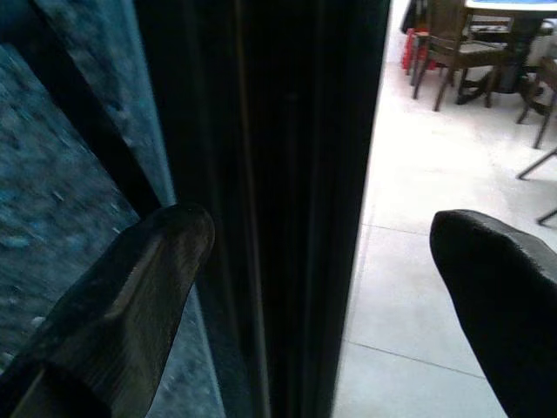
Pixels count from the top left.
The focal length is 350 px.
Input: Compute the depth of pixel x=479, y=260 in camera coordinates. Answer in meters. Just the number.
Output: 0.080
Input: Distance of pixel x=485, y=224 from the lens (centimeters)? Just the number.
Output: 8.2
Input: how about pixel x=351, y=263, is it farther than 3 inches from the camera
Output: Yes
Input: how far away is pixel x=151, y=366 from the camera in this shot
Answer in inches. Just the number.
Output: 2.6
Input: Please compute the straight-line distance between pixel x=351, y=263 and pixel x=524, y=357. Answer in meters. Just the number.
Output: 0.100
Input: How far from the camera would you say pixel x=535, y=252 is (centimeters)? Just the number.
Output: 6.7
